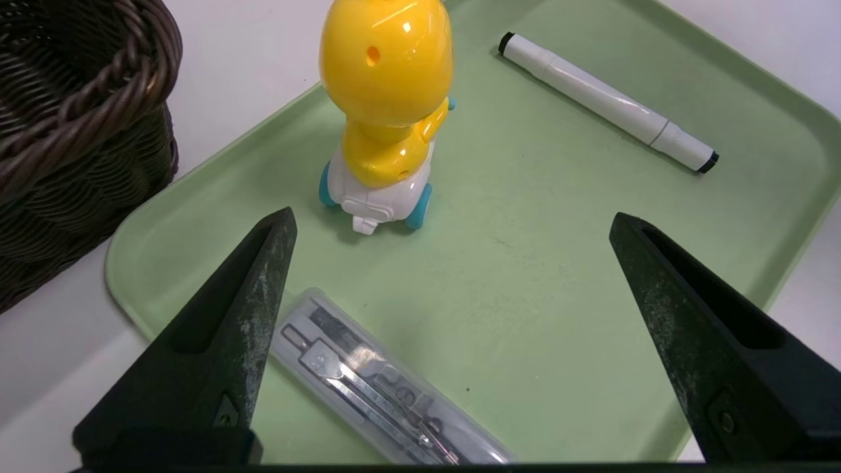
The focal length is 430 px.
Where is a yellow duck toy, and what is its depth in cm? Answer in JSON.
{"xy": [386, 37], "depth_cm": 13.5}
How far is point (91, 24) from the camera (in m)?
0.193
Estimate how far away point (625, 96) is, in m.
0.260
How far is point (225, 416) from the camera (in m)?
0.073
